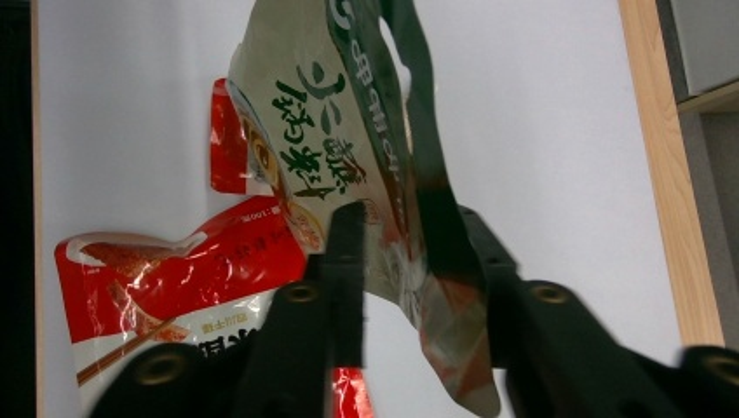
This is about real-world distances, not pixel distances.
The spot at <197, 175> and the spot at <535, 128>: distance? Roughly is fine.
About 28 cm, straight-line.
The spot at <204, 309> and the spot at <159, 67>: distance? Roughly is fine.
About 16 cm, straight-line.
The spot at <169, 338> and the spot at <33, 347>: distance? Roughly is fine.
About 9 cm, straight-line.
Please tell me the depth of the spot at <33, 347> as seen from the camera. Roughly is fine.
Looks like 23 cm.
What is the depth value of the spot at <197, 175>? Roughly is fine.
About 25 cm from the camera.
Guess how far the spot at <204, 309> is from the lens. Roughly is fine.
Roughly 23 cm from the viewpoint.
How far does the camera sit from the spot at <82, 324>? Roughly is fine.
Somewhere near 21 cm.
